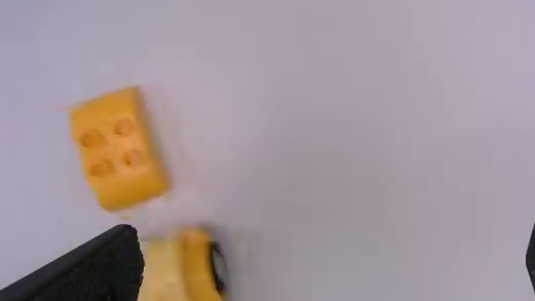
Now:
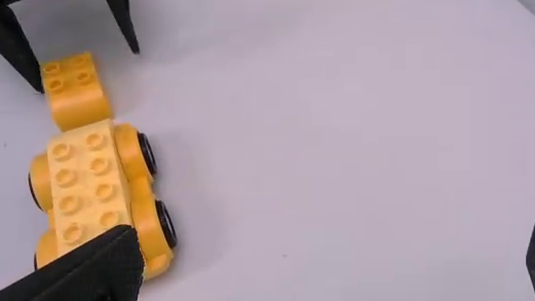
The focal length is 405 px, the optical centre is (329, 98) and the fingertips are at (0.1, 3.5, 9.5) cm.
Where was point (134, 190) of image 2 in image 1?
out of view
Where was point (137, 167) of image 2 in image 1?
[208, 297]
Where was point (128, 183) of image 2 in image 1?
out of view
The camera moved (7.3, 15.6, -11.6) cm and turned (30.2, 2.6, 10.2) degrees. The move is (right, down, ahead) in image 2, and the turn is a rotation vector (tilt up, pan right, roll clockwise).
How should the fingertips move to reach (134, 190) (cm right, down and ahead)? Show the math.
Match in image 1: out of view, so can't triangulate
Depth by eye ≈ 22.0 cm
Right of the camera ≈ -10.8 cm
Down from the camera ≈ 5.1 cm
From the fingertips = (right, down, depth) - fingertips = (-10.8, 5.1, 22.0) - (0.1, 3.5, 9.5) = (-10.9, 1.6, 12.5) cm
If I closed now, would that point be between the fingertips? no
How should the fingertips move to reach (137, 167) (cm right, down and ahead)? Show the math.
Match in image 1: (208, 297)
Lens distortion: small
With the camera's turn undone = (208, 297) rotated by (-30.2, -2.6, -10.2) degrees = (191, 759)
Shift in y = 759 - 167 = 592 px
Pixels from centre = 759 - 98 = 661 px
Depth = (focal length × move down - pixels from centre × move ahead) / shift = (405 × 15.6 - 661 × (-11.6)) / 592 = (6318 - (-7667.6)) / 592 = 13985.6 / 592 = 23.6 cm
Right of the camera ≈ -11.4 cm
Down from the camera ≈ 4.1 cm
From the fingertips = (right, down, depth) - fingertips = (-11.4, 4.1, 23.6) - (0.1, 3.5, 9.5) = (-11.5, 0.6, 14.1) cm
If I closed now, would that point be between the fingertips? no
